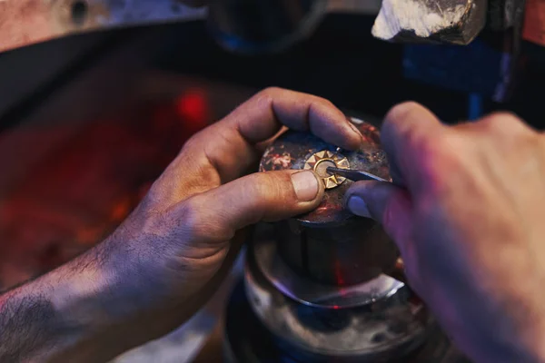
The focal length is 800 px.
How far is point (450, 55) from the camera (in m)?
0.495
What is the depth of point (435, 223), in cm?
33.7
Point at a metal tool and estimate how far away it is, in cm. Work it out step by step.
Location: (354, 174)
Edges: (327, 170), (388, 181)
Apparent size = √((388 − 327)² + (181 − 170)²) = 62 px
Physical size ≈ 3.2 cm
Depth = focal length × physical size / apparent size = 800 × 3.2 / 62 = 41.3 cm
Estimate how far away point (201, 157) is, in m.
0.483
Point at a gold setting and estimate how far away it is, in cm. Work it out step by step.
Location: (325, 162)
Edges: (311, 156), (345, 179)
Apparent size = √((345 − 311)² + (179 − 156)²) = 41 px
Physical size ≈ 2.2 cm
Depth = focal length × physical size / apparent size = 800 × 2.2 / 41 = 42.9 cm
